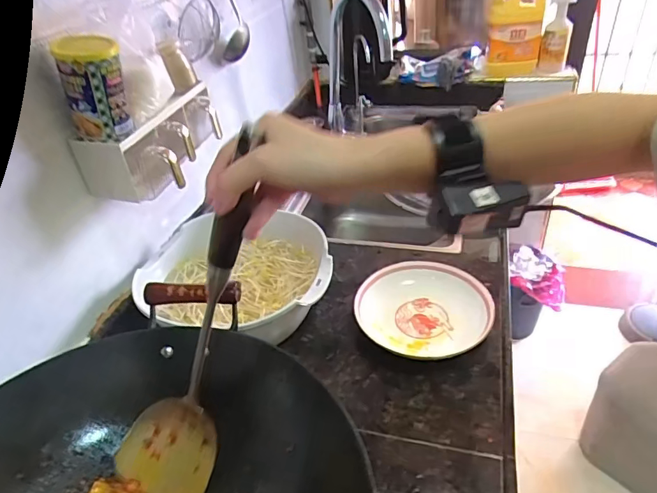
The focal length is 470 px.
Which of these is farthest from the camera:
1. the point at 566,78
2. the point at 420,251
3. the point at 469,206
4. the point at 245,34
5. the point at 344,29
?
the point at 566,78

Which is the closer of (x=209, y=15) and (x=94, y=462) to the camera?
(x=94, y=462)

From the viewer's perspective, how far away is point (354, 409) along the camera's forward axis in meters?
0.620

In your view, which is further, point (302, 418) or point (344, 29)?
point (344, 29)

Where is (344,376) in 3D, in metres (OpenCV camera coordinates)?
(0.023, 0.184, 0.666)

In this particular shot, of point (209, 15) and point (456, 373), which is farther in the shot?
point (209, 15)

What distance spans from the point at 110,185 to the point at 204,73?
1.528 feet

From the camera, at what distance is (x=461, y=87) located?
1.551 metres

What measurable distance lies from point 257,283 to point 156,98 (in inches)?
12.57

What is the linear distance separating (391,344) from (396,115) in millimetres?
1071

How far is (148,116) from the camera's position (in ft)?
2.276

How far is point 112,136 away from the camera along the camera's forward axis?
2.090 ft

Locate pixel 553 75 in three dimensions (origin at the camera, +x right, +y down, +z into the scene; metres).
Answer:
(0.756, -0.574, 1.583)

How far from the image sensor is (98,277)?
71.0 centimetres

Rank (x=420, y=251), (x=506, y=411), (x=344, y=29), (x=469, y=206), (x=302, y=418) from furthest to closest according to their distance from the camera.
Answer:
1. (x=344, y=29)
2. (x=420, y=251)
3. (x=506, y=411)
4. (x=302, y=418)
5. (x=469, y=206)

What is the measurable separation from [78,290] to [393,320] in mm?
466

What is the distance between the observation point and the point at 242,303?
0.727 metres

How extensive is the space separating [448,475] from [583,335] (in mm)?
1400

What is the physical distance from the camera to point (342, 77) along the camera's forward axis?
155.9 cm

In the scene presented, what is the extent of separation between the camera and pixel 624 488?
124.2 cm

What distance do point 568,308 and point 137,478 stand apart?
1649 millimetres

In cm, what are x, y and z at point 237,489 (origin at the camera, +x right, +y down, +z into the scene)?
(-8.9, 23.9, 46.3)

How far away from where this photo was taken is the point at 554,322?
1.696 meters
